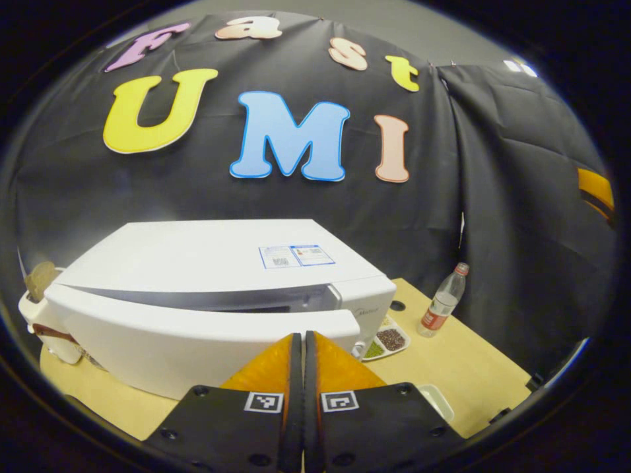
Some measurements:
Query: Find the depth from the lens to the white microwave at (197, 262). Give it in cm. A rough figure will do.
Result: 22
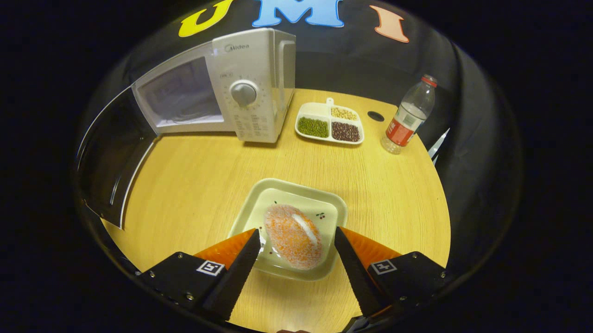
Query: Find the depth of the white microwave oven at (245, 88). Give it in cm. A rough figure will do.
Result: 17
